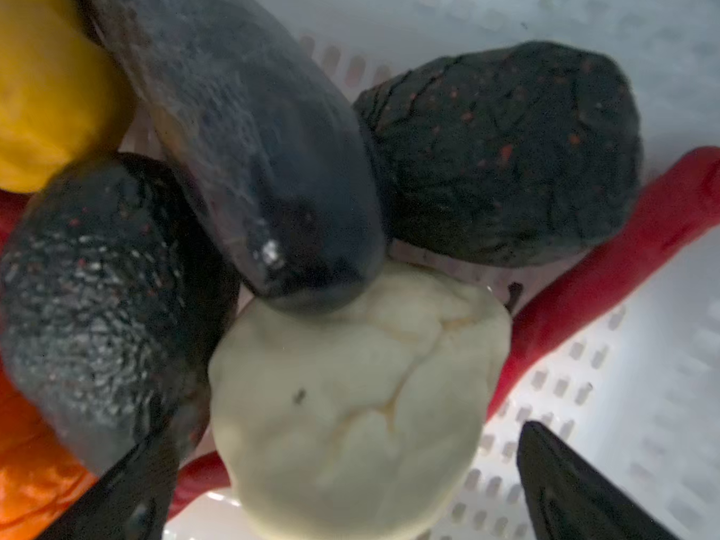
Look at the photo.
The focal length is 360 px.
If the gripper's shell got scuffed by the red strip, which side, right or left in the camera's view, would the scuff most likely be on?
Right.
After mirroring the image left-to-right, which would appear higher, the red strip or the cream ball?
The red strip.
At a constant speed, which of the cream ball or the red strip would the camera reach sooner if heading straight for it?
The cream ball.
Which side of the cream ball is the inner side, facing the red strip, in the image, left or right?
Right.
